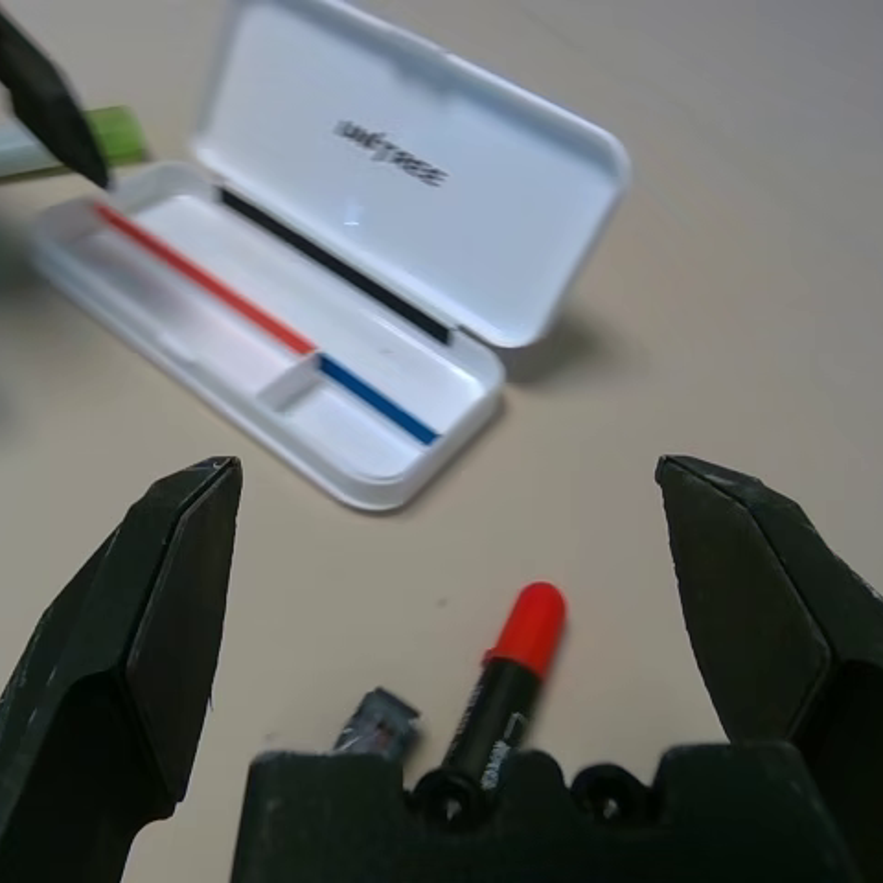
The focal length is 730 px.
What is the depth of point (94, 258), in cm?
30.9
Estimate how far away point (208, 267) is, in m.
0.31
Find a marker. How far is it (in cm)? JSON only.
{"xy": [453, 791], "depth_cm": 6.2}
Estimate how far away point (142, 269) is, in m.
0.31
